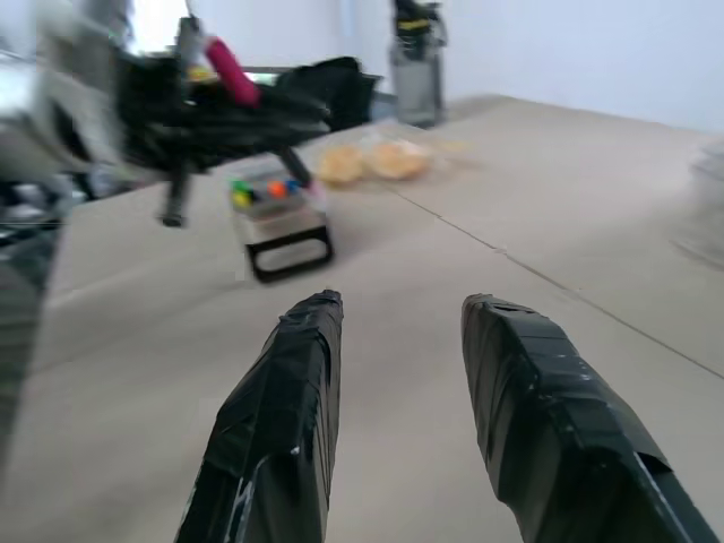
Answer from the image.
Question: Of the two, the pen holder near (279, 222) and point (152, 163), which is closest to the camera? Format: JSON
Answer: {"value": "point (152, 163)"}

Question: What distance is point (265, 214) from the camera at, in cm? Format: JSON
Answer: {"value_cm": 37.3}

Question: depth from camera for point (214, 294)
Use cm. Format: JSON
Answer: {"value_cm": 37.7}

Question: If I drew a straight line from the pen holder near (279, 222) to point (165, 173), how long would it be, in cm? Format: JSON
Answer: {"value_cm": 13.5}

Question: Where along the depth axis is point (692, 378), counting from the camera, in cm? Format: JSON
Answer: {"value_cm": 23.0}

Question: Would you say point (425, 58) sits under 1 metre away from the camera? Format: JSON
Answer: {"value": true}

